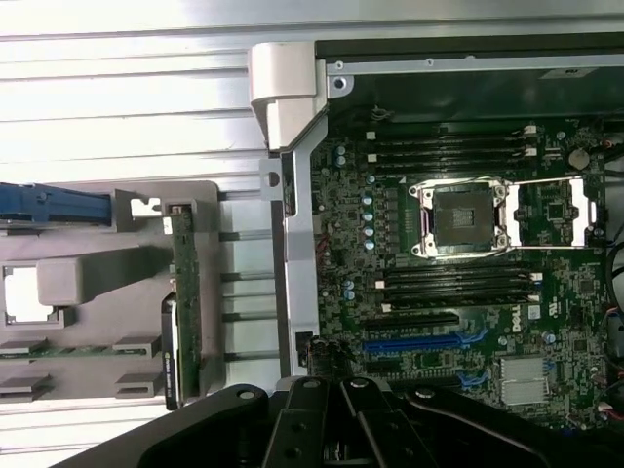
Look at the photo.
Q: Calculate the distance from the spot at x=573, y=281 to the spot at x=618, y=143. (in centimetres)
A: 14.6
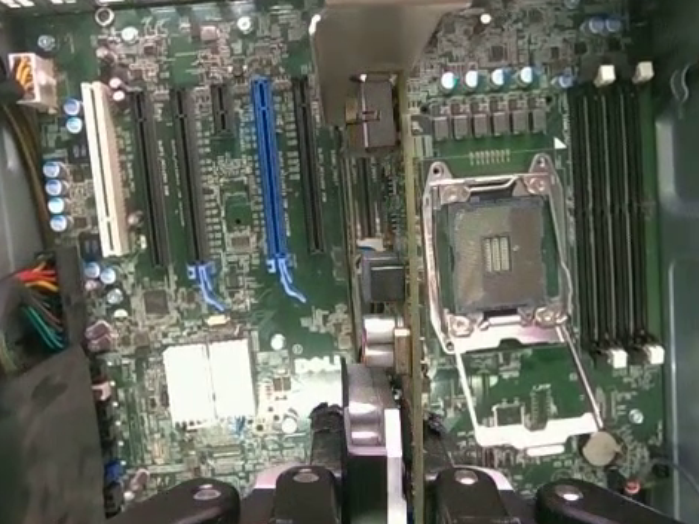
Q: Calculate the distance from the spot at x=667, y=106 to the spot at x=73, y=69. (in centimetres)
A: 30.5
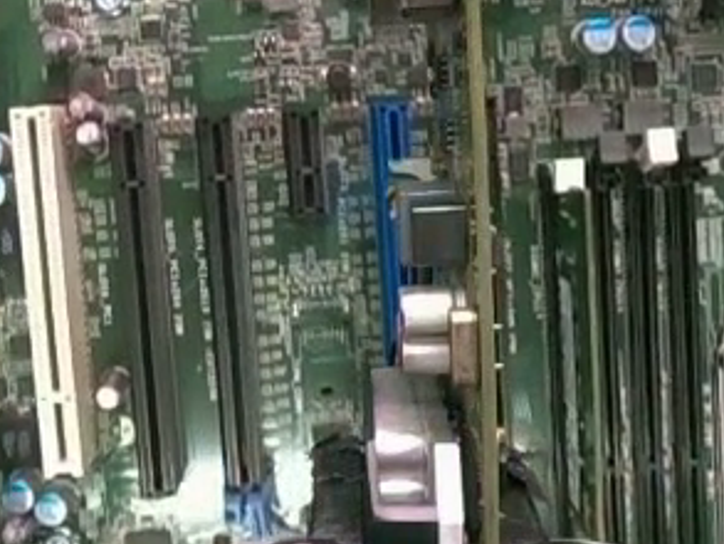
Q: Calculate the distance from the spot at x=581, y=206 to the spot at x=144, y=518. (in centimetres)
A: 13.0
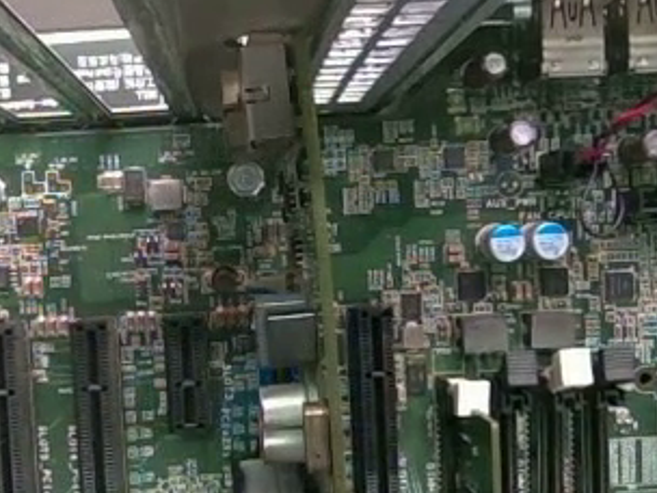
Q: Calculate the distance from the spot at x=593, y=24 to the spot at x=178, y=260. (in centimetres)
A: 10.0
